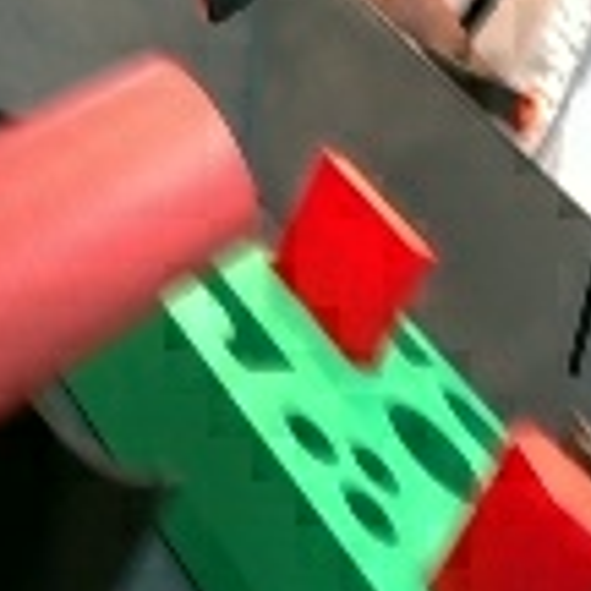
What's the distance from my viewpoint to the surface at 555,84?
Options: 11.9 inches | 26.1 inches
26.1 inches
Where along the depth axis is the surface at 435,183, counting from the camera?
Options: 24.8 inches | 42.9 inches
24.8 inches
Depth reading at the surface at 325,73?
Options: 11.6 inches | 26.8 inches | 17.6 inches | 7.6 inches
26.8 inches
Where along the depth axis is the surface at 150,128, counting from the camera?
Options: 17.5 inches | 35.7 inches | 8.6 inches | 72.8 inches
8.6 inches
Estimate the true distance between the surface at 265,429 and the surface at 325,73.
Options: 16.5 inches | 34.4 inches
16.5 inches
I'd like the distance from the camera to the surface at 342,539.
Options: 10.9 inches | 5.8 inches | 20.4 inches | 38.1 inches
10.9 inches
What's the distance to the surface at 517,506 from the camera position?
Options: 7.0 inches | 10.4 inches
10.4 inches
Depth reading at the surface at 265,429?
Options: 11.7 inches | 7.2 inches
11.7 inches
